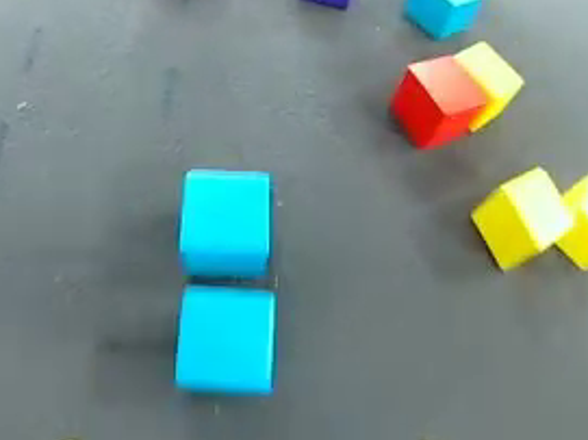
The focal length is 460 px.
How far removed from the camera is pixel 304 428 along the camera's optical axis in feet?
0.519

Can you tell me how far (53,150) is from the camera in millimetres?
191

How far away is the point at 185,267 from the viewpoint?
16.7 centimetres

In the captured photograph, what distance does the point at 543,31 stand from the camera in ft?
0.940

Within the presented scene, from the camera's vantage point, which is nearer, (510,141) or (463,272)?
(463,272)

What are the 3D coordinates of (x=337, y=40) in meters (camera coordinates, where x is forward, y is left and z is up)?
(0.241, -0.026, 0.101)

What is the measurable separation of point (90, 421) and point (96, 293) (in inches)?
2.00

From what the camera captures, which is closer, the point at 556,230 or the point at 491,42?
the point at 556,230

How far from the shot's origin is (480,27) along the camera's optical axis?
27.1 cm

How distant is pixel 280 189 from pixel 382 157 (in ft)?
0.172

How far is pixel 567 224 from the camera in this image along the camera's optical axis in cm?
18.0

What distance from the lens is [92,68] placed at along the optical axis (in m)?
0.213

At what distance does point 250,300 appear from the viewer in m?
0.148

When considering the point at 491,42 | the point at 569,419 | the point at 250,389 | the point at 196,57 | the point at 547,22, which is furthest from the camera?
the point at 547,22

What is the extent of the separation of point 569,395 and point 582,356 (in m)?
0.022

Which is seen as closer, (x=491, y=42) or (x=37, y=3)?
(x=37, y=3)

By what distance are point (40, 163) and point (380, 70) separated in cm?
17.8

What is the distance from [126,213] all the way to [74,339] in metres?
0.057

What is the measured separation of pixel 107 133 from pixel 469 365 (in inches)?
7.54

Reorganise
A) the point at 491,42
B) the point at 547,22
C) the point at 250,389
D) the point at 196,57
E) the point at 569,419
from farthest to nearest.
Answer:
the point at 547,22 > the point at 491,42 > the point at 196,57 > the point at 569,419 > the point at 250,389

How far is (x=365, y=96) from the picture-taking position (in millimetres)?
226

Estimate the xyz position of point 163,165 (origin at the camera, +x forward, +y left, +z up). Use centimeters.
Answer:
(19.4, 5.6, 2.5)

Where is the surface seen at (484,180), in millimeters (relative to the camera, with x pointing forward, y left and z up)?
(217, -96, 22)
